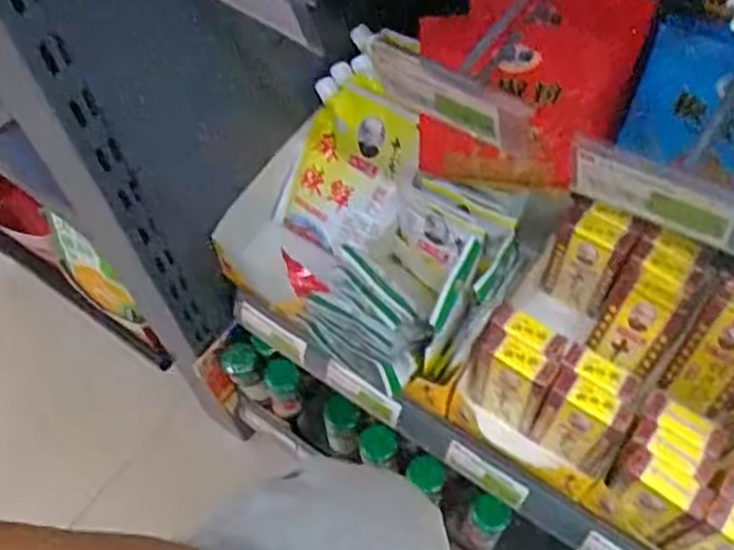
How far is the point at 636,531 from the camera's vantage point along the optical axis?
58.9 centimetres

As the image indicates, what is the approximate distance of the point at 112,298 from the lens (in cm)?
88.3

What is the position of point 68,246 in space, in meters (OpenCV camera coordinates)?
(-0.342, -0.033, 0.859)

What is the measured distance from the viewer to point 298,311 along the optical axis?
0.70 metres

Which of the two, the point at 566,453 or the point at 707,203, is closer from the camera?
the point at 707,203

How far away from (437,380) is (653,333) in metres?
0.18

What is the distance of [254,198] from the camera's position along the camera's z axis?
748 mm

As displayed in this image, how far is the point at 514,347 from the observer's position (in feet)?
1.89

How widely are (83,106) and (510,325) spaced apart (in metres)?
0.35

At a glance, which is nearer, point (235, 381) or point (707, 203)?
point (707, 203)

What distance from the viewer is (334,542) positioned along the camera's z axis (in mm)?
366

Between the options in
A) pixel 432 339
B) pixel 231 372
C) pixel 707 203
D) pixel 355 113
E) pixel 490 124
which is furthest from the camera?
pixel 231 372

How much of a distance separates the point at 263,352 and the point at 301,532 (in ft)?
1.44

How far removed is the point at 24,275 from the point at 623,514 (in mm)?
1004

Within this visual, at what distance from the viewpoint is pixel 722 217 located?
34.1cm

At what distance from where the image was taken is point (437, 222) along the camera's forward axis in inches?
25.00

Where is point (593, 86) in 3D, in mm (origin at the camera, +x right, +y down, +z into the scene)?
(151, -126, 489)

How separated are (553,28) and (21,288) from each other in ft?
3.40

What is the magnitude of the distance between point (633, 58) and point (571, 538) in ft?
1.35

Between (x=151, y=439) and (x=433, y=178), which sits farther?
(x=151, y=439)

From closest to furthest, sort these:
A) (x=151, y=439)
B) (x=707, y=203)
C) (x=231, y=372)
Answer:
(x=707, y=203)
(x=231, y=372)
(x=151, y=439)

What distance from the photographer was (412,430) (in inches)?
27.90

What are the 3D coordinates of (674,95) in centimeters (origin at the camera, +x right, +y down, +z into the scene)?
(20.2, -11.8, 48.0)
